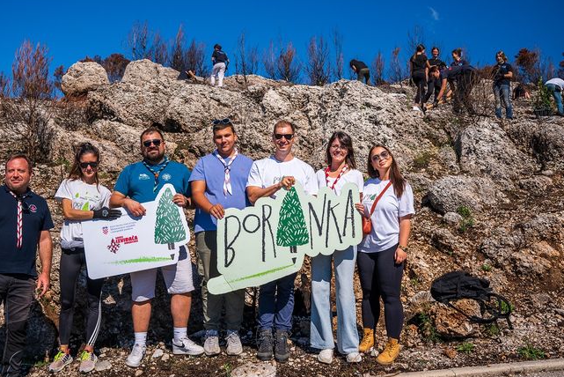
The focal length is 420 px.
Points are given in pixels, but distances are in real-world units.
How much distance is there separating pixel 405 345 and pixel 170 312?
2.83 meters

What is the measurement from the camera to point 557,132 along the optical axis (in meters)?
8.78

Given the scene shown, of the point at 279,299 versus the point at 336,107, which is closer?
the point at 279,299

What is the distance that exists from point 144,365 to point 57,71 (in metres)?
24.8

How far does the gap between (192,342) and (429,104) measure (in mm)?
9138

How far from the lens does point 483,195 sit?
778cm

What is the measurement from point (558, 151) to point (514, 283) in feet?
13.0

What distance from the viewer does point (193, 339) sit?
5.09m

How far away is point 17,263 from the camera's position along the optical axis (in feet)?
12.5

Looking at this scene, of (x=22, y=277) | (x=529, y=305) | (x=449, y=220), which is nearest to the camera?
(x=22, y=277)

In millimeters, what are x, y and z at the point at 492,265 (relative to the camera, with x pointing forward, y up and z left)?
(6396, -1136, -3108)

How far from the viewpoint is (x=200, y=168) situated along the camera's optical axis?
4403 millimetres

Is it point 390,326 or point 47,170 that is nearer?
point 390,326

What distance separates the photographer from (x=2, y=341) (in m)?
4.64

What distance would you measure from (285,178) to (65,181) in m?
2.34

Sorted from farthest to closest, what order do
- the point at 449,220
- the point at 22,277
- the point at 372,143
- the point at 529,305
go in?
the point at 372,143 → the point at 449,220 → the point at 529,305 → the point at 22,277

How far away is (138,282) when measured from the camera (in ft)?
14.3

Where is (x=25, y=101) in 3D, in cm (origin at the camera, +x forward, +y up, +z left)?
(948, 202, 598)

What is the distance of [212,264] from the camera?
4.45 m

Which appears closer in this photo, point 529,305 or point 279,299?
point 279,299

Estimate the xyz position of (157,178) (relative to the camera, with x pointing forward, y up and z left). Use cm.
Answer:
(441, 11, 133)

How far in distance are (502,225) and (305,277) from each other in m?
3.45

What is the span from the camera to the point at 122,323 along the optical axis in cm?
509
